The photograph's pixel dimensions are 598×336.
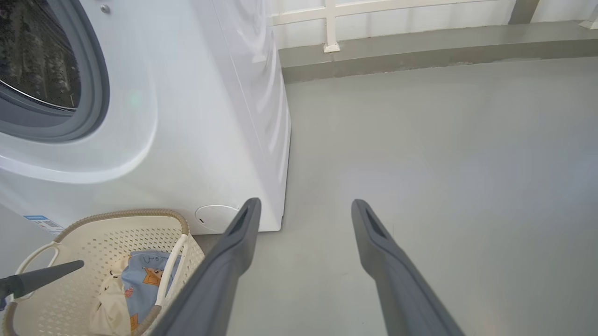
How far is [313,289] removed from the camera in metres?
0.408

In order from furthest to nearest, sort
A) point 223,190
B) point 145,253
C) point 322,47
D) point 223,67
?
point 322,47
point 145,253
point 223,190
point 223,67

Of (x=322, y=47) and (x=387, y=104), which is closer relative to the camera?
(x=387, y=104)

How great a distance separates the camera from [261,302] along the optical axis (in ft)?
1.342

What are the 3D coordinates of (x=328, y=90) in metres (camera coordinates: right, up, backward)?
(0.118, 0.290, -0.875)

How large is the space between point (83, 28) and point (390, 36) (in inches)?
42.59

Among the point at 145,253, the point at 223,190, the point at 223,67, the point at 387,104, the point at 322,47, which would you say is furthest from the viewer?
the point at 322,47

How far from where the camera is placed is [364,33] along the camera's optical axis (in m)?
0.992

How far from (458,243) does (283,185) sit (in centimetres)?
36.6

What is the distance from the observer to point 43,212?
462 millimetres

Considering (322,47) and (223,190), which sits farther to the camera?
(322,47)

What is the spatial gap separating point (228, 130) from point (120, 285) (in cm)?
39.1

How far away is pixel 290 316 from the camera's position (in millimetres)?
384

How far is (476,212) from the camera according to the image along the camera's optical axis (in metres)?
0.453

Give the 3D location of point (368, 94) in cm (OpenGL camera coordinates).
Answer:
(25.5, 26.0, -81.6)

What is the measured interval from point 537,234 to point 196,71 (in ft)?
2.022

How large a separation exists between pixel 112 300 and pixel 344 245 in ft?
1.438

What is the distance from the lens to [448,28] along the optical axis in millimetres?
970

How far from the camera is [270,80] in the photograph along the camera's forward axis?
0.475 metres

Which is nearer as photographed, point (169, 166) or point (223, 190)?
point (169, 166)

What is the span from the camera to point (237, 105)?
29.2cm

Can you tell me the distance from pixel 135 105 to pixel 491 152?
0.736 m

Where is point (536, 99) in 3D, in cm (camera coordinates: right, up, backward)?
(72.2, 20.5, -65.8)
